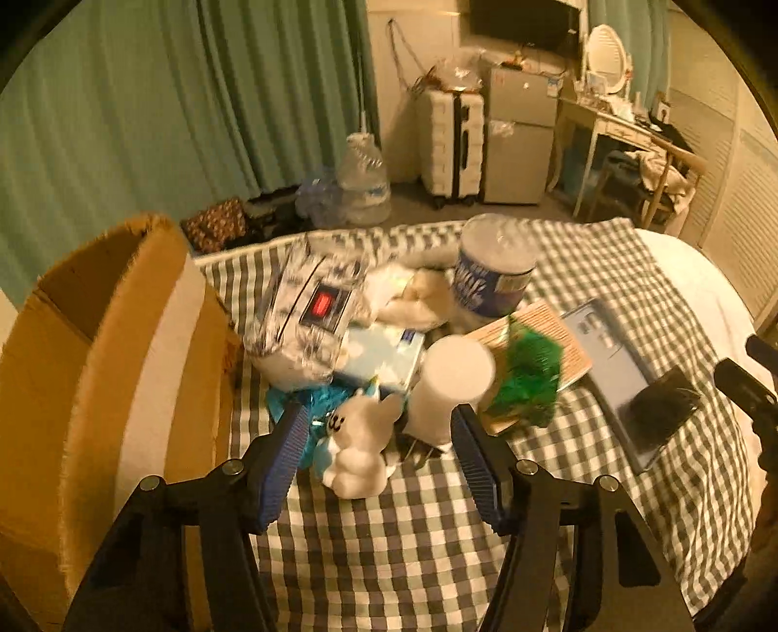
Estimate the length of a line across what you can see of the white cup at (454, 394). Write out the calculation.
Physical size ≈ 2.8 cm
Edge pixels: (418, 378), (477, 404)
Size in the image = √((477 − 418)² + (404 − 378)²) = 64 px
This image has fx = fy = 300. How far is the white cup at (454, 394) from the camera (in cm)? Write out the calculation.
Distance from the camera = focal length × physical size / size in the image = 300 × 2.8 / 64 = 13.1 cm
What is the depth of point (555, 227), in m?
0.308
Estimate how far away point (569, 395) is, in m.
0.199
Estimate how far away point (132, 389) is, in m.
0.103
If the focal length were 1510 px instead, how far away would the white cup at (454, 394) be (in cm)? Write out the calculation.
Distance from the camera = focal length × physical size / size in the image = 1510 × 2.8 / 64 = 66.1 cm
